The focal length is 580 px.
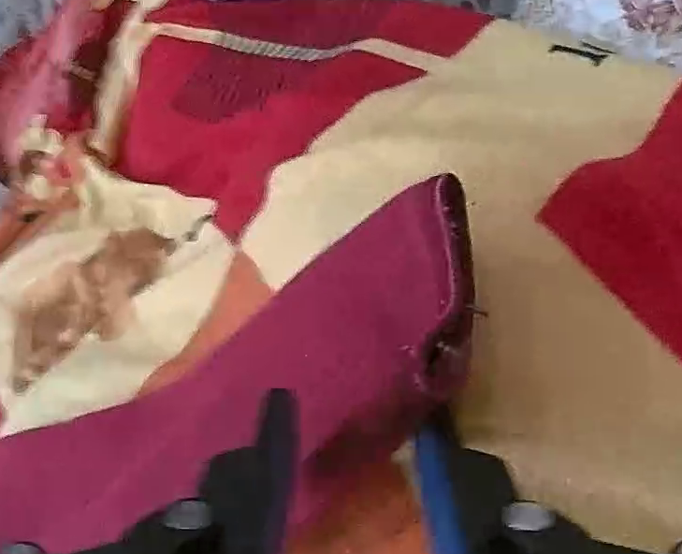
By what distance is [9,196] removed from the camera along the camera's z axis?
31.03 inches

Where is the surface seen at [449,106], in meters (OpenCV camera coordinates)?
(0.040, -0.062, 0.202)

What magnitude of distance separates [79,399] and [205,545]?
25.2cm

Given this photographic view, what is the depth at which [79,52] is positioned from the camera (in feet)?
2.217

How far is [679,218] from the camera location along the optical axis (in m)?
0.133

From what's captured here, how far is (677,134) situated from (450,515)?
13.2cm

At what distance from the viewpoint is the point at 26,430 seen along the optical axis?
0.308m

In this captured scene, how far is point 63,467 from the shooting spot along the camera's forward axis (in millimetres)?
262

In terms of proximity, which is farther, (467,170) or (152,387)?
(152,387)

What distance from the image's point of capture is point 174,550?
73 mm

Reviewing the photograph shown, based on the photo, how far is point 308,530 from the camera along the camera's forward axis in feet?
0.514

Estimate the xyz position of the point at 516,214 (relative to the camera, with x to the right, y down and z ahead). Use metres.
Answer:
(0.050, -0.018, 0.159)

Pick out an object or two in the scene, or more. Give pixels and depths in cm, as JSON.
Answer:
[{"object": "sleeve cuff", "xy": [437, 284], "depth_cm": 13.2}]

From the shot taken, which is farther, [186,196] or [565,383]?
[186,196]

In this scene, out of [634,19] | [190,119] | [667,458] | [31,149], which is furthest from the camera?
[31,149]

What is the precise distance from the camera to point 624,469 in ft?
0.361

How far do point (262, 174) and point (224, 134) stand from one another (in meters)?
0.093

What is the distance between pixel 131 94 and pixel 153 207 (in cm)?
12.3
